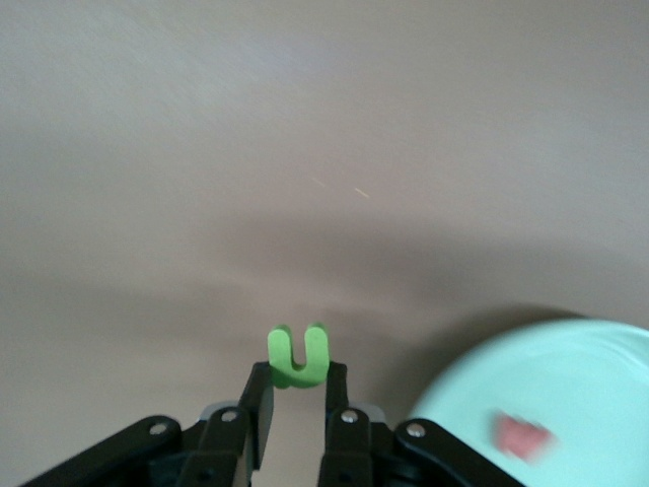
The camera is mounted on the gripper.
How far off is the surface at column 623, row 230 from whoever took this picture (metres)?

Around 0.221 metres

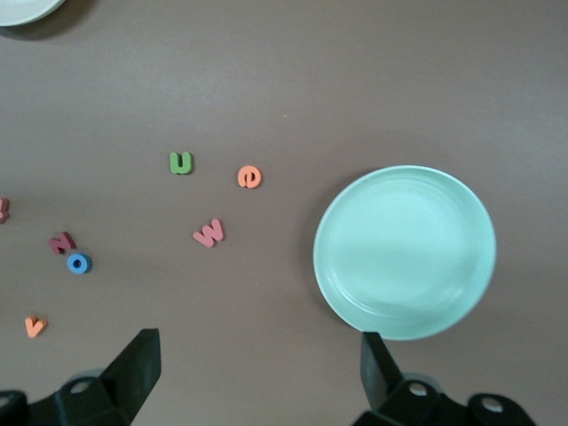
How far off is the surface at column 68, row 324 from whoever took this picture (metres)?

Around 0.436 metres

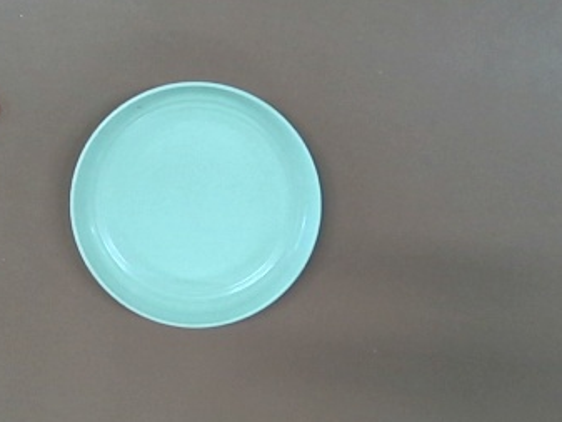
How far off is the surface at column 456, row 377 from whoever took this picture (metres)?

Around 0.587 metres

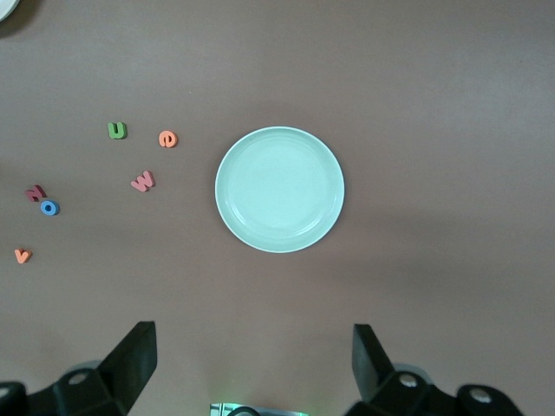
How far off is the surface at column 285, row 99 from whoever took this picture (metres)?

Around 0.507 metres

